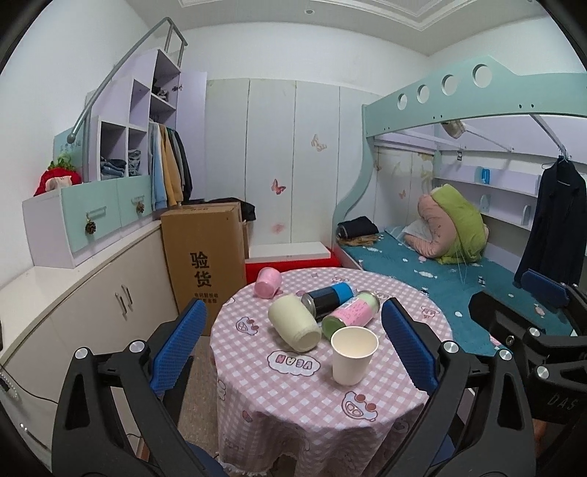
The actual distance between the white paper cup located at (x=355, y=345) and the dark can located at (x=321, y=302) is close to 6.1 inches.
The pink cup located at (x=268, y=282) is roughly 2.4 inches across.
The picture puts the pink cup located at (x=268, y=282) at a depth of 22.6 inches.
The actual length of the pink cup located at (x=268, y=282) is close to 3.4 inches.
